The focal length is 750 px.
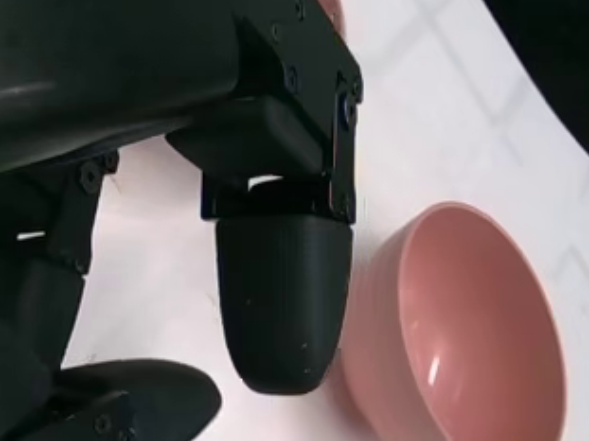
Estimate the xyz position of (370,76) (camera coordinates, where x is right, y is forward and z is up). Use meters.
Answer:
(0.040, 0.418, 0.077)

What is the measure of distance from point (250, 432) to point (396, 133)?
20.2cm

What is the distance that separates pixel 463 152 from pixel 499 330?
13.8 centimetres

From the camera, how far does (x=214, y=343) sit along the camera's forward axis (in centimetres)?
28.1

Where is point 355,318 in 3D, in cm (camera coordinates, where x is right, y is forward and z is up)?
(2.5, 30.9, -4.1)

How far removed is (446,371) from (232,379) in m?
0.128

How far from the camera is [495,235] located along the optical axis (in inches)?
13.86

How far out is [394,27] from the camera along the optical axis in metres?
0.454

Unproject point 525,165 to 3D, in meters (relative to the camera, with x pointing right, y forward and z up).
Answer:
(0.155, 0.522, 0.036)

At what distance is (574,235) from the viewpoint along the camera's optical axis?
542 millimetres

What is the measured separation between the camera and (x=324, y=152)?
0.138 m

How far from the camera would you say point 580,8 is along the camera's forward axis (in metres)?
0.783

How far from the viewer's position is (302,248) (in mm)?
138

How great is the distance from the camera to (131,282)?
0.263m

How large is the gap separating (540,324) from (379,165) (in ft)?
0.372

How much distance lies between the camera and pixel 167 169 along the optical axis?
0.959 feet
